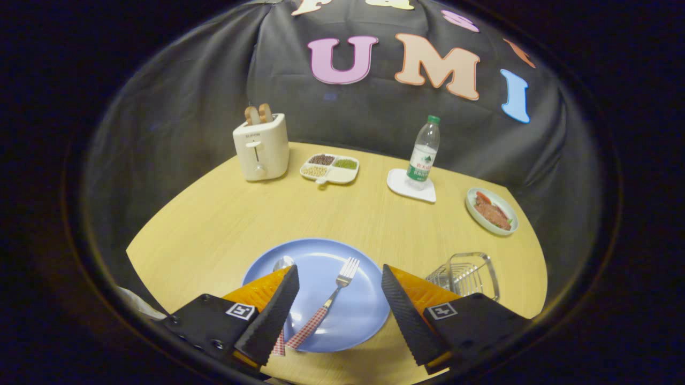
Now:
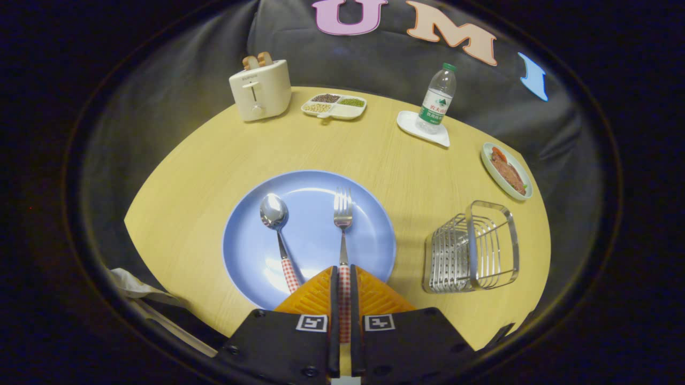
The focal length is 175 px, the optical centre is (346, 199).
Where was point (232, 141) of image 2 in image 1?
[237, 200]
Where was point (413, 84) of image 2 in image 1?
[401, 137]
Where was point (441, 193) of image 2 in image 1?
[430, 247]
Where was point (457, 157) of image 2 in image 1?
[443, 210]
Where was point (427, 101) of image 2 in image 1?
[413, 160]
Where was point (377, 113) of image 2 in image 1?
[368, 175]
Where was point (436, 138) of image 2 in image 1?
[423, 194]
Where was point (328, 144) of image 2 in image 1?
[327, 210]
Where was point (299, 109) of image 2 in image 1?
[298, 171]
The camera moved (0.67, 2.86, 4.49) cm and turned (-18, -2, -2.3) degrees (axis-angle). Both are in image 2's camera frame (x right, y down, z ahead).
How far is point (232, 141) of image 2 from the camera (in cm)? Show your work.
Match in image 1: (237, 200)
Lens distortion: too large to triangulate
Depth by eye ≈ 32.8 cm
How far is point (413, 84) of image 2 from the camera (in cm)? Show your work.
Match in image 1: (401, 137)
Lens distortion: too large to triangulate
Depth by eye ≈ 45.5 cm
